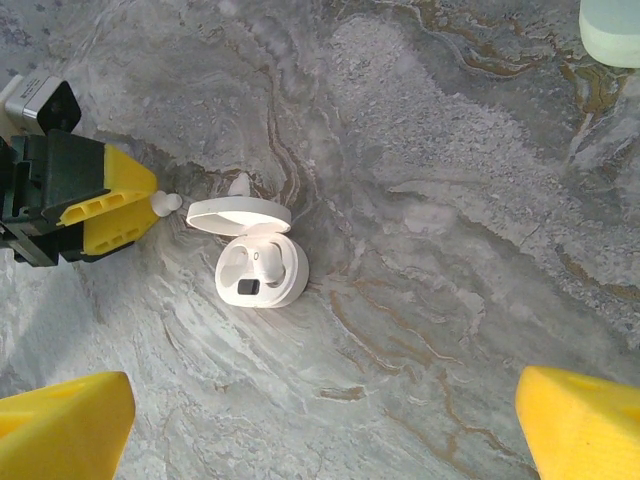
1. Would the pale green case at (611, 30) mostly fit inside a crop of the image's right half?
yes
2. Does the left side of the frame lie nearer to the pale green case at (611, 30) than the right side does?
no
